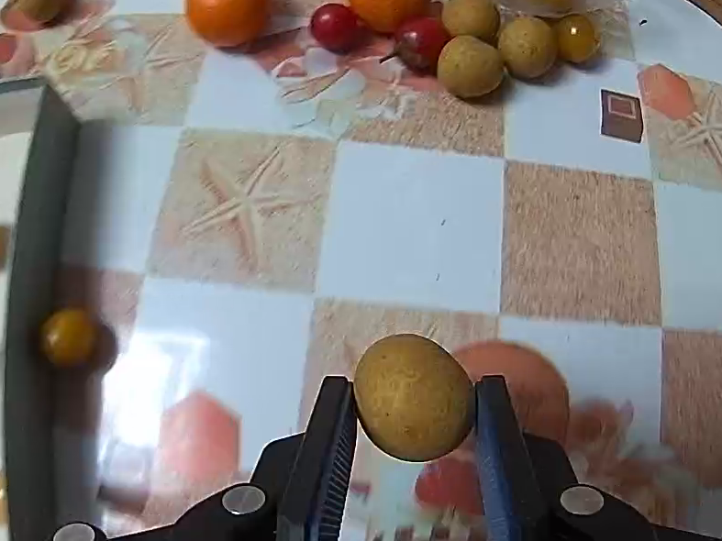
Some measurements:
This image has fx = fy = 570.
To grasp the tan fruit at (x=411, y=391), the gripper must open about 1 inch.
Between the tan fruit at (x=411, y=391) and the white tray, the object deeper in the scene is the white tray.
